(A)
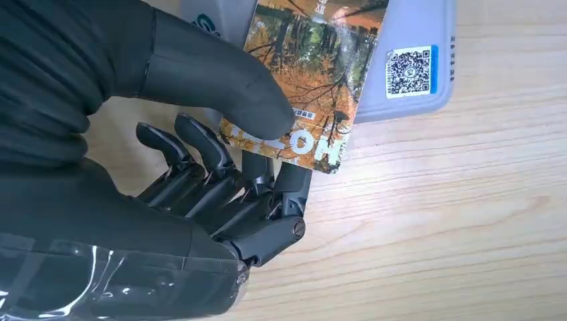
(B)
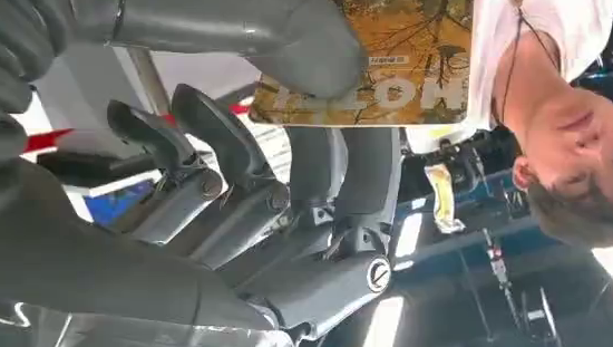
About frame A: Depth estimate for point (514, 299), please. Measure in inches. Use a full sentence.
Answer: In camera coordinates, point (514, 299) has a depth of 8.8 inches.
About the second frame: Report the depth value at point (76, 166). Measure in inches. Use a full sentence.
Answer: The z-distance from the camera to point (76, 166) is 50.0 inches.
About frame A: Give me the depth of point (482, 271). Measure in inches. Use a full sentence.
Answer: The camera sees point (482, 271) at a depth of 8.3 inches.
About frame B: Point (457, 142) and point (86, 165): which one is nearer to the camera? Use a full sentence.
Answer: Comparing point (457, 142) and point (86, 165), the smaller distance from the camera belongs to point (86, 165).
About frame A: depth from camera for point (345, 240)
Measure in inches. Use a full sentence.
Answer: Point (345, 240) lies at roughly 7.7 inches from the camera.
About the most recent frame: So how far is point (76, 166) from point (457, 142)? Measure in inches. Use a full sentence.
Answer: Taking depth into account, point (76, 166) and point (457, 142) are 57.5 inches apart.
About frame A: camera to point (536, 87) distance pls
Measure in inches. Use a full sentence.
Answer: Looking through the camera, point (536, 87) is about 6.7 inches away.
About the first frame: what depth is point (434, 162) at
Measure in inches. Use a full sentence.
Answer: The camera sees point (434, 162) at a depth of 7.2 inches.
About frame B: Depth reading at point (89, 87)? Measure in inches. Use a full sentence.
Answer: Point (89, 87) is at a depth of 49.9 inches.
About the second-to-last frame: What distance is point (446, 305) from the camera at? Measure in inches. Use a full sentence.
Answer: The camera's distance to point (446, 305) comes out to 8.6 inches.
